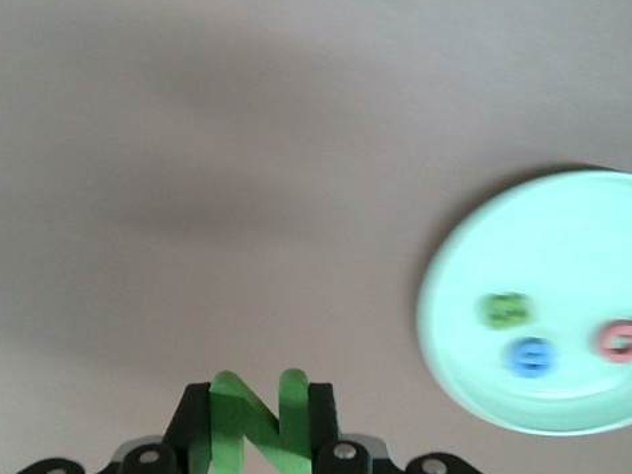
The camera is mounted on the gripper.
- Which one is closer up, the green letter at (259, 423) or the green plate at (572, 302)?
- That's the green letter.
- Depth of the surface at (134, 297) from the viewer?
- 15.4 in.
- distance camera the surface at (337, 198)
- Roughly 14.1 in from the viewpoint.
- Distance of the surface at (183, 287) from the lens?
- Roughly 15.2 in.
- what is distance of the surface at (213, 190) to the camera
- Approximately 14.1 in.
